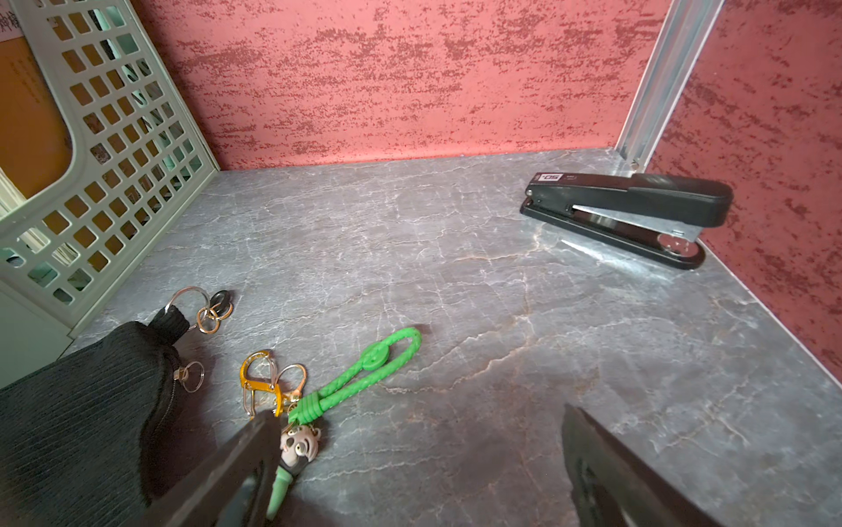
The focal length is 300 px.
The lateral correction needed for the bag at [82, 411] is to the left.
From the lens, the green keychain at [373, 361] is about 20.2 cm away.
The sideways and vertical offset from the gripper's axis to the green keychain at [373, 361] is 3.0 cm to the left and 6.1 cm down.
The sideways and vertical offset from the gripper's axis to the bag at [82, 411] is 18.8 cm to the left and 5.8 cm down.
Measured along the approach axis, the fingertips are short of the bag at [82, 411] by 4.8 cm.
